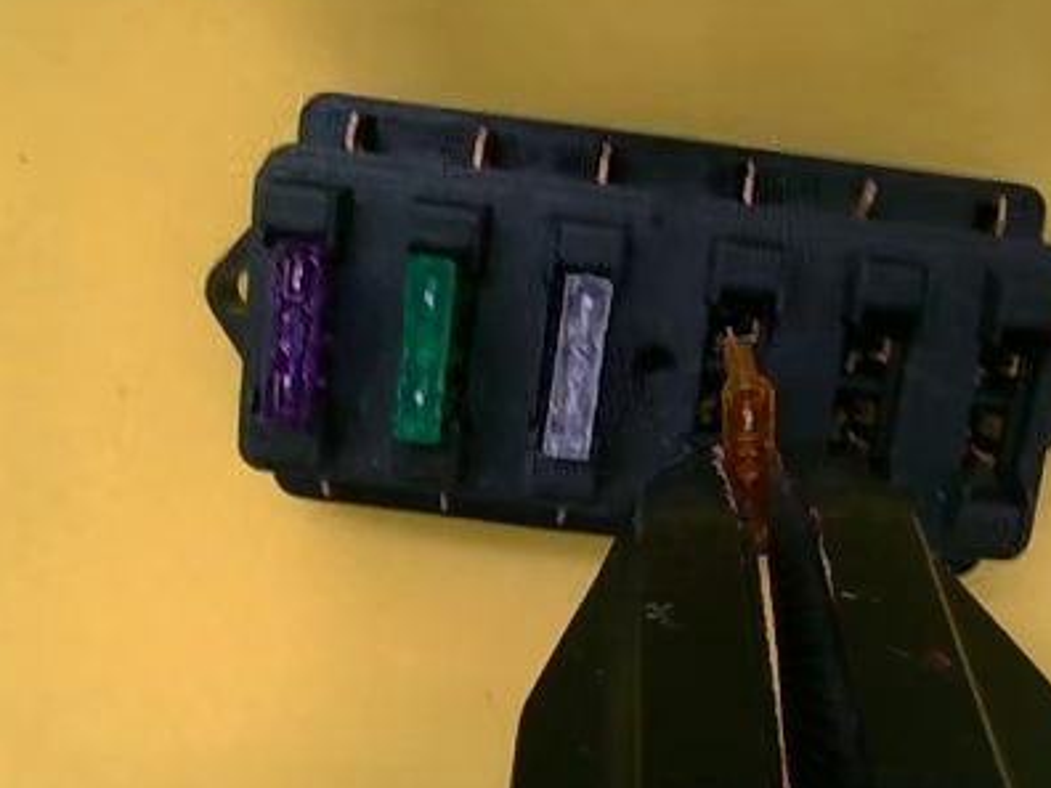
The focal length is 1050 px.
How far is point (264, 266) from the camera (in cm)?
11.0
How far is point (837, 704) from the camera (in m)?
0.063
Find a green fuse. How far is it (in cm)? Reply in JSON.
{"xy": [431, 277], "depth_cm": 10.7}
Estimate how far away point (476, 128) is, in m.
0.119
